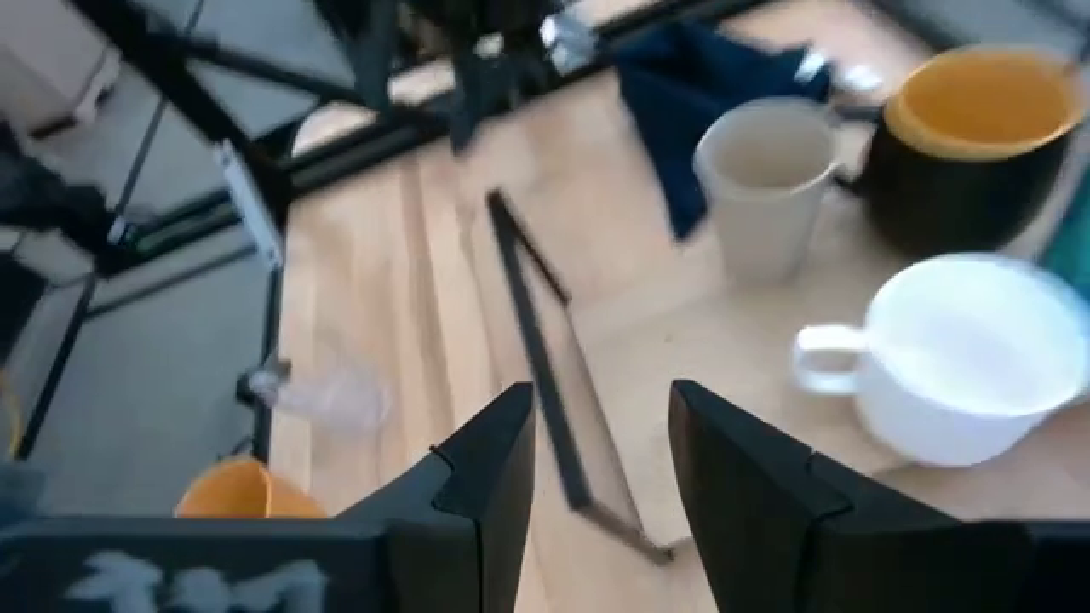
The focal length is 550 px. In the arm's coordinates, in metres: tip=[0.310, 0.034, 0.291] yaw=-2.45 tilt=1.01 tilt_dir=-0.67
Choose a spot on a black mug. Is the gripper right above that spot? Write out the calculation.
Black mug: at (978, 120)
Going straight down, the gripper lands at: (715, 602)
Offset right in the image ≈ 0.206 m
Offset up in the image ≈ 0.239 m
Image right, in the arm's axes = (cos(yaw), sin(yaw)) = (cos(-2.45), sin(-2.45)) = (-0.770, -0.638)
Image up, in the arm's axes = (-sin(yaw), cos(yaw)) = (0.638, -0.770)
Move = offset right * image right + offset up * image up = 0.206 * (-0.770, -0.638) + 0.239 * (0.638, -0.770) = (-0.006, -0.315) m
Target = tip + move = (0.310, 0.034) + (-0.006, -0.315) = (0.304, -0.281) m
Length of the move = sqrt((-0.006)^2 + (-0.315)^2) = 0.315 m
Lined up (within 0.02 m)? 0.315 >= 0.02, so no
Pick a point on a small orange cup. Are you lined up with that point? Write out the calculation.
Small orange cup: at (240, 492)
Going straight down, the gripper lands at: (715, 602)
Offset right in the image ≈ -0.313 m
Offset up in the image ≈ 0.071 m
Image right, in the arm's axes = (cos(yaw), sin(yaw)) = (cos(-2.45), sin(-2.45)) = (-0.770, -0.638)
Image up, in the arm's axes = (-sin(yaw), cos(yaw)) = (0.638, -0.770)
Move = offset right * image right + offset up * image up = -0.313 * (-0.770, -0.638) + 0.071 * (0.638, -0.770) = (0.286, 0.145) m
Target = tip + move = (0.310, 0.034) + (0.286, 0.145) = (0.596, 0.179) m
Length of the move = sqrt(0.286^2 + 0.145^2) = 0.321 m
Lined up (within 0.02 m)? 0.321 >= 0.02, so no
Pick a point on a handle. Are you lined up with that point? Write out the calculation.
Handle: at (830, 338)
Going straight down, the gripper lands at: (715, 602)
Offset right in the image ≈ 0.086 m
Offset up in the image ≈ 0.108 m
Image right, in the arm's axes = (cos(yaw), sin(yaw)) = (cos(-2.45), sin(-2.45)) = (-0.770, -0.638)
Image up, in the arm's axes = (-sin(yaw), cos(yaw)) = (0.638, -0.770)
Move = offset right * image right + offset up * image up = 0.086 * (-0.770, -0.638) + 0.108 * (0.638, -0.770) = (0.003, -0.138) m
Target = tip + move = (0.310, 0.034) + (0.003, -0.138) = (0.313, -0.104) m
Length of the move = sqrt(0.003^2 + (-0.138)^2) = 0.138 m
Lined up (within 0.02 m)? 0.138 >= 0.02, so no
